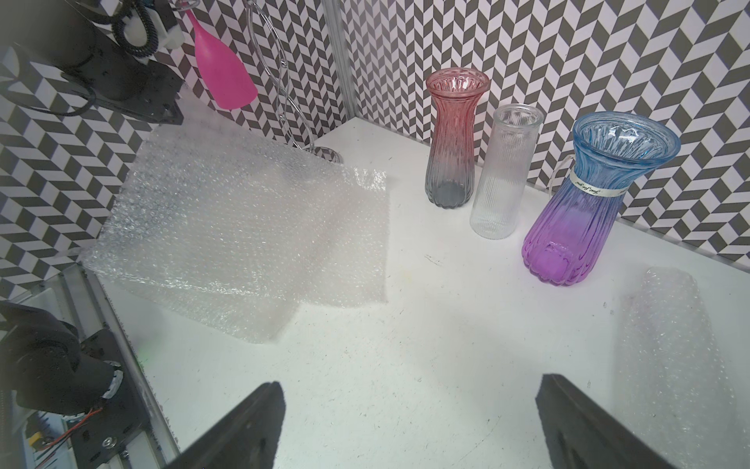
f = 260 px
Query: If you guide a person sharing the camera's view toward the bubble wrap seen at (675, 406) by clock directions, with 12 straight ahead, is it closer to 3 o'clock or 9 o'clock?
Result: 3 o'clock.
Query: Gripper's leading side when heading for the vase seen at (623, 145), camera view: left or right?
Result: Right.
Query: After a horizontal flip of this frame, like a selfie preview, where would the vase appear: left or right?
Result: Left.
